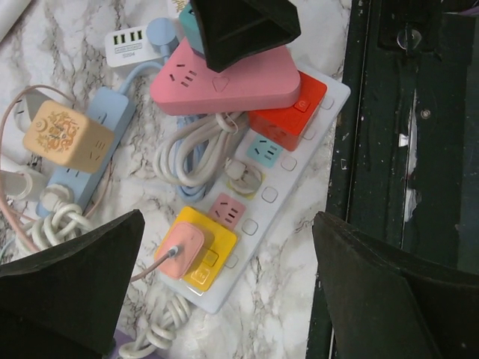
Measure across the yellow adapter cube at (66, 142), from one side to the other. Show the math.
Real span: about 5.5 cm
Edges: (56, 163), (80, 114)
Span in the image = sqrt((80 - 56)^2 + (163 - 114)^2) = 55 px
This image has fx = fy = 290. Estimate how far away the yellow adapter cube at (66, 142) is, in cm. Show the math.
Distance = focal length * real span / span in the image = 290 * 5.5 / 55 = 29.0 cm
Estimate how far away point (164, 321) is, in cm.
31.4
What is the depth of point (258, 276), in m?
0.344
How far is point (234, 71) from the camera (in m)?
0.257
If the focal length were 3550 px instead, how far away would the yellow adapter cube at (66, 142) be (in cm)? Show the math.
Distance = focal length * real span / span in the image = 3550 * 5.5 / 55 = 355.0 cm
